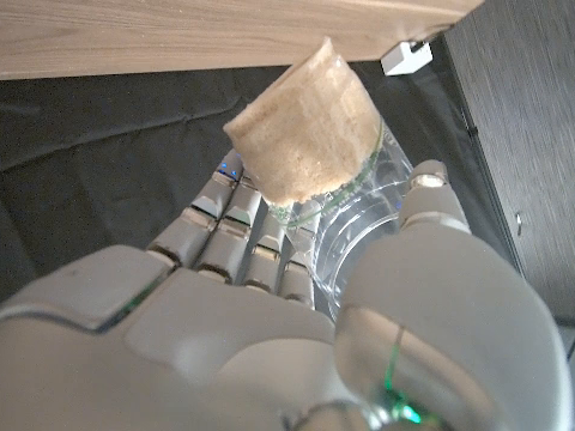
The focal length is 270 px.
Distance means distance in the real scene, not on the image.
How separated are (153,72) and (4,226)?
30.8cm

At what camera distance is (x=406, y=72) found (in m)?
0.820

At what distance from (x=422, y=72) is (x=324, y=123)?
96.1 centimetres

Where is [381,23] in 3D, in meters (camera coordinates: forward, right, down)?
(0.601, 0.208, -0.391)

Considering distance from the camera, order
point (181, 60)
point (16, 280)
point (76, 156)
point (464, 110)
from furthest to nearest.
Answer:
point (464, 110)
point (181, 60)
point (76, 156)
point (16, 280)

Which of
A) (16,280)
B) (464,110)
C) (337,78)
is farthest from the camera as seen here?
(464,110)

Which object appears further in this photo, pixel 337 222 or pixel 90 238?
pixel 90 238

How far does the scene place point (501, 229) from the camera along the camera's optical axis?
940 millimetres

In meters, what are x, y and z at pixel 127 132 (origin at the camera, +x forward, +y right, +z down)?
(0.440, -0.261, -0.125)

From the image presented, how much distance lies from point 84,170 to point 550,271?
2.666 metres

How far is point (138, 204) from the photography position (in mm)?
428

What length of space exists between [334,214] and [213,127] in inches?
17.83

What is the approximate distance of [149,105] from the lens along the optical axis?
462mm

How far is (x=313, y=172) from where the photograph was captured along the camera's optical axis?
0.323ft

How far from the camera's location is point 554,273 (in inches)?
73.48

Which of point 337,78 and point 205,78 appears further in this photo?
point 205,78

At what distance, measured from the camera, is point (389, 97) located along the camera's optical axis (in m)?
0.769

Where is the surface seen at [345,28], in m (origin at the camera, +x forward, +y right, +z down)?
(0.565, 0.121, -0.359)

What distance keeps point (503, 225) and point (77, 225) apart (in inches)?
48.16

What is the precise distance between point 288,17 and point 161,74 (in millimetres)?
240

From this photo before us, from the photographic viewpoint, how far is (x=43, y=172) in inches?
15.09

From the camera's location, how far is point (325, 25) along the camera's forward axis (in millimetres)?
530

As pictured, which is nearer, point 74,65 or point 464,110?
point 74,65
